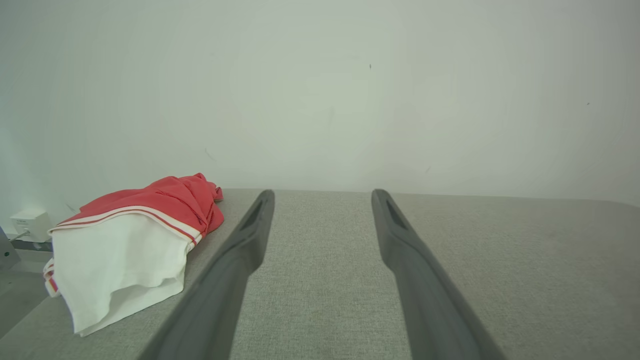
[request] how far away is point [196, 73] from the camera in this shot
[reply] roughly 0.546 m
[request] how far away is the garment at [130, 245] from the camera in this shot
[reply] roughly 0.242 m
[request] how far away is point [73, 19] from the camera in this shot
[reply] roughly 0.498 m
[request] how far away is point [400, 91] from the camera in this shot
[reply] roughly 0.562 m
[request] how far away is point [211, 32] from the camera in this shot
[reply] roughly 0.516 m
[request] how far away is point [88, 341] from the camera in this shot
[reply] roughly 0.205 m
